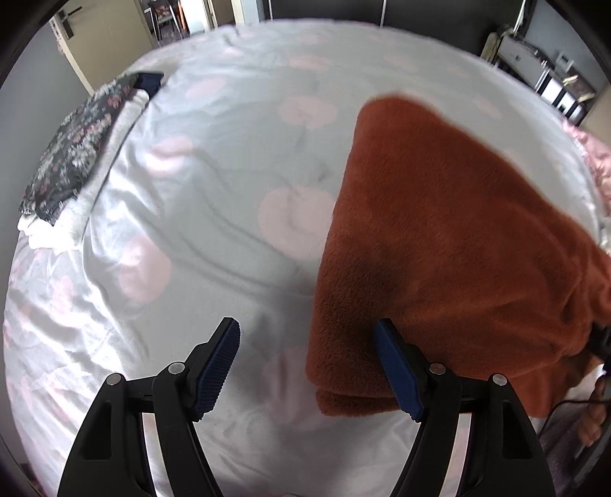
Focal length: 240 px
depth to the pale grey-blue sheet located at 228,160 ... 0.219 m
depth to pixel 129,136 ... 0.249 m
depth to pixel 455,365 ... 0.101 m
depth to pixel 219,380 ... 0.080 m
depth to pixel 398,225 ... 0.120 m
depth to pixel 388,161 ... 0.132 m
